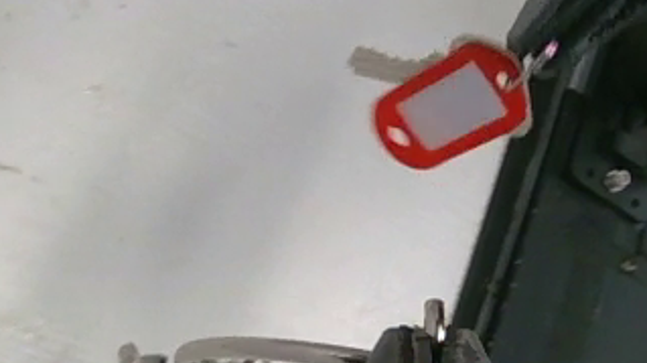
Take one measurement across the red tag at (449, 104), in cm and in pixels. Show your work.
True size ~ 2.2 cm
Edge pixels: (431, 62), (470, 151)
Size in the image = sqrt((470 - 431)**2 + (151 - 62)**2) = 97 px
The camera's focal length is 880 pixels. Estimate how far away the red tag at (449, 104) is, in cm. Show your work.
Depth = focal length * true size / size in the image = 880 * 2.2 / 97 = 20.0 cm
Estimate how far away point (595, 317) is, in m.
0.537
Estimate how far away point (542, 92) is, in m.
0.555
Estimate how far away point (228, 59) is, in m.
0.443
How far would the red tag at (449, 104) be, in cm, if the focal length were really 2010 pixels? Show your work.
Depth = focal length * true size / size in the image = 2010 * 2.2 / 97 = 45.6 cm
